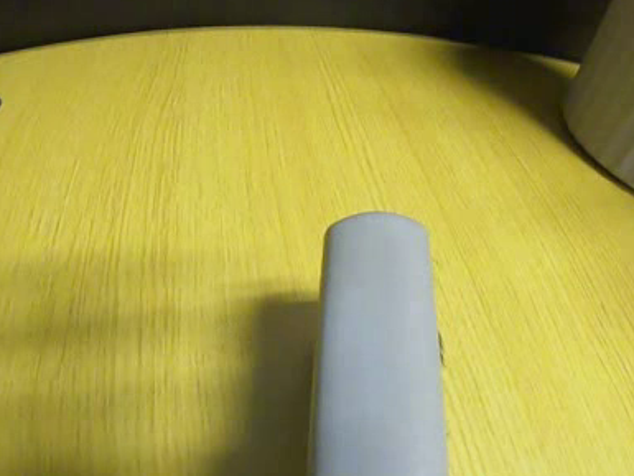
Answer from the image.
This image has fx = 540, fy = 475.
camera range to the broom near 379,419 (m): 0.118
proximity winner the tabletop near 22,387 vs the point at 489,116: tabletop near 22,387
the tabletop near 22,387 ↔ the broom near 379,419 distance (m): 0.159
